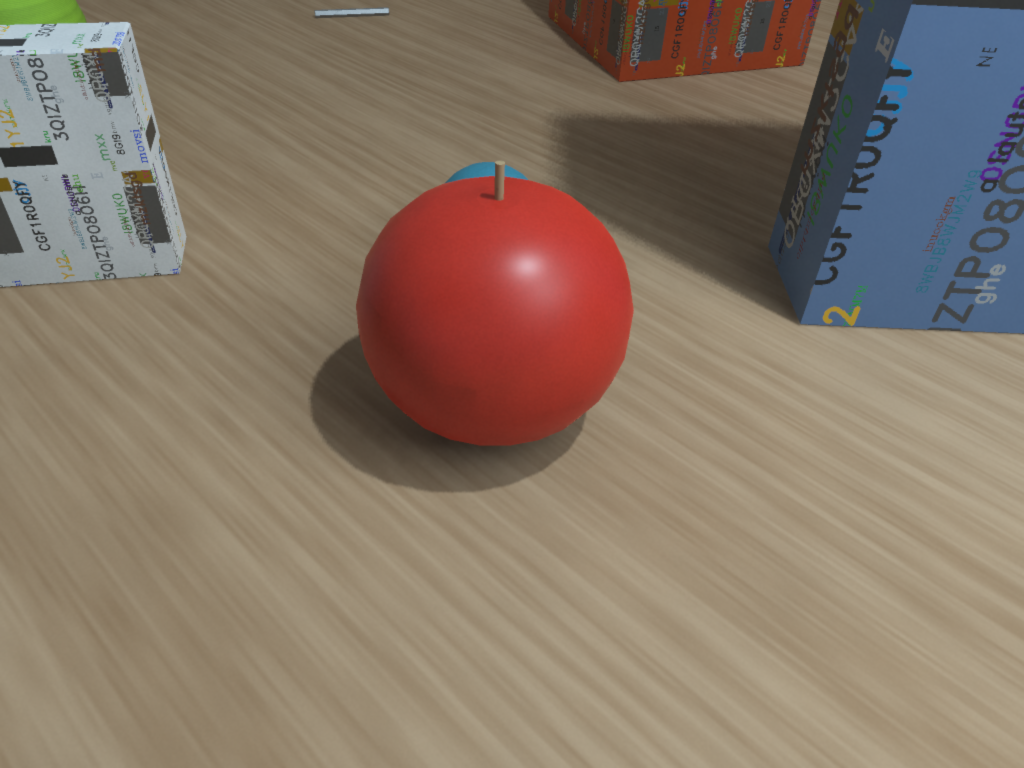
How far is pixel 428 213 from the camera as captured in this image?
213 millimetres

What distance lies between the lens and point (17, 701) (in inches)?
7.18

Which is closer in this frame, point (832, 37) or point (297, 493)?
point (297, 493)

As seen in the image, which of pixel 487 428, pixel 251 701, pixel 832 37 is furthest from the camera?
pixel 832 37

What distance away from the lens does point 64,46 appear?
254 millimetres

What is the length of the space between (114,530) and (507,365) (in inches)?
4.61

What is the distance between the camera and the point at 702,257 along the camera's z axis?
0.334 m

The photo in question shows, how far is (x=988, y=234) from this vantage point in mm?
274

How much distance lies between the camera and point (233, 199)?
0.355 meters

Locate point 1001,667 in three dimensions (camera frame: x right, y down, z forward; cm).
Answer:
(12.1, 7.0, 19.9)

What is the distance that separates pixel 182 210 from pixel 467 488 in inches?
7.86

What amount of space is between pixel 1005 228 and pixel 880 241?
41mm

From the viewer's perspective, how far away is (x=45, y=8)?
38.9 cm

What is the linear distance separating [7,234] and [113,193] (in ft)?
0.135

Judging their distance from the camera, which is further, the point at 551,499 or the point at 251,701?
the point at 551,499

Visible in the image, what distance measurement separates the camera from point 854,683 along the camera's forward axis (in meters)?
0.194

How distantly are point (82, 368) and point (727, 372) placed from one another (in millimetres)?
218

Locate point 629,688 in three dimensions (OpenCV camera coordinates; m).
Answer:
(0.028, 0.072, 0.191)

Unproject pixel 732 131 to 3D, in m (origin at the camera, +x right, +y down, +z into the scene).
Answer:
(0.118, -0.135, 0.429)

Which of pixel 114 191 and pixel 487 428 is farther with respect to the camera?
pixel 114 191

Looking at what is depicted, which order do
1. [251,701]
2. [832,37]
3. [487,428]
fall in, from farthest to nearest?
[832,37] → [487,428] → [251,701]

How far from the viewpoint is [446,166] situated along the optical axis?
386 mm

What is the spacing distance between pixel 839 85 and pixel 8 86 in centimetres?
27.1
